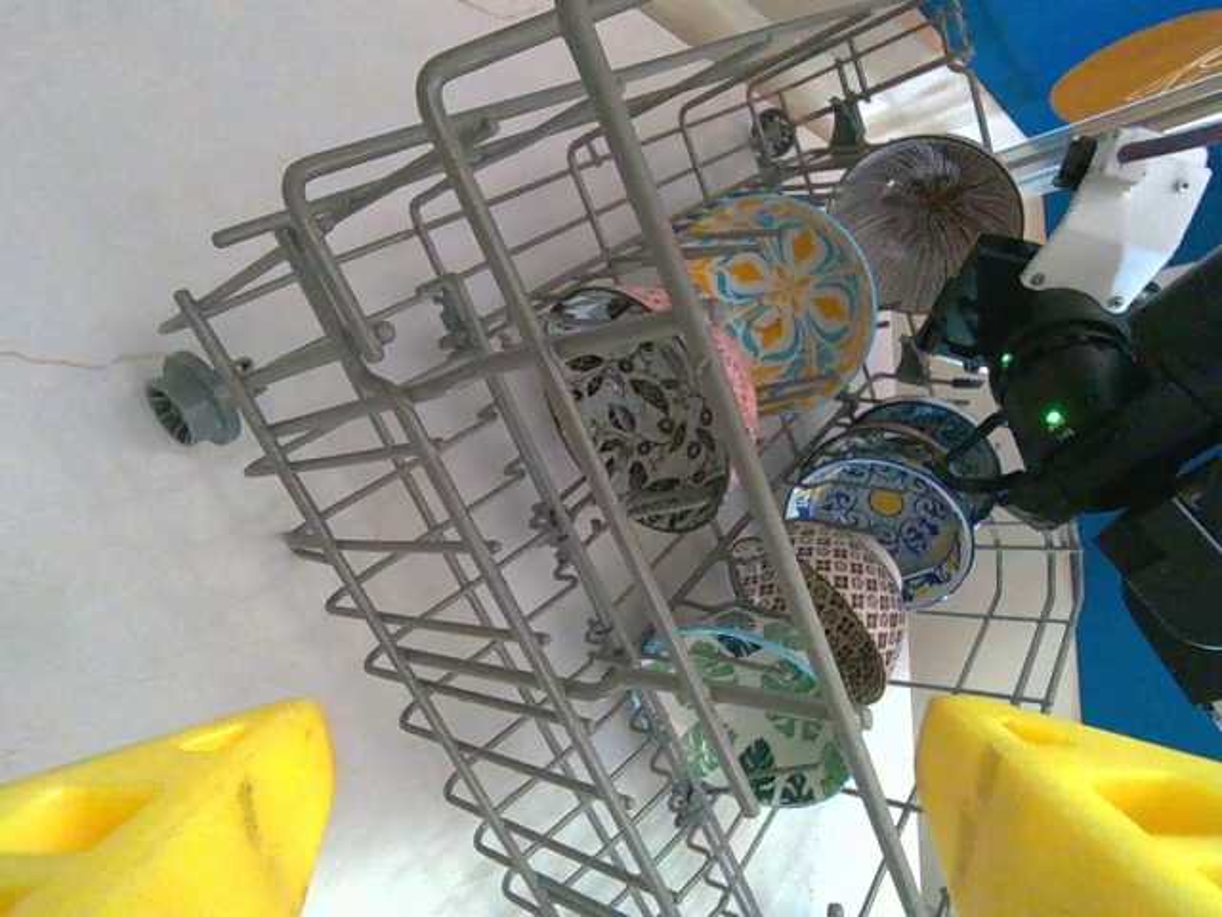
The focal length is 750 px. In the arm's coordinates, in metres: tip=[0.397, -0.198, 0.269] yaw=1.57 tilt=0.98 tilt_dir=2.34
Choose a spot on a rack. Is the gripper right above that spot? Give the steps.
Rack: pixel (573, 211)
Spot straight below the gripper: (115, 643)
Error right in the image ≈ 0.197 m
Error up in the image ≈ 0.224 m
Image right, in the arm's axes = (cos(yaw), sin(yaw)) = (cos(1.57), sin(1.57)) = (0.001, 1.000)
Image up, in the arm's axes = (-sin(yaw), cos(yaw)) = (-1.000, 0.001)
Move = error right × image right + error up × image up = 0.197 × (0.001, 1.000) + 0.224 × (-1.000, 0.001) = (-0.224, 0.197) m
New position = tip + move = (0.397, -0.198) + (-0.224, 0.197) = (0.173, -0.001) m
Distance to move = √((-0.224)² + 0.197²) = 0.298 m
Lined up (within 0.02 m)? 0.298 ≥ 0.02, so no
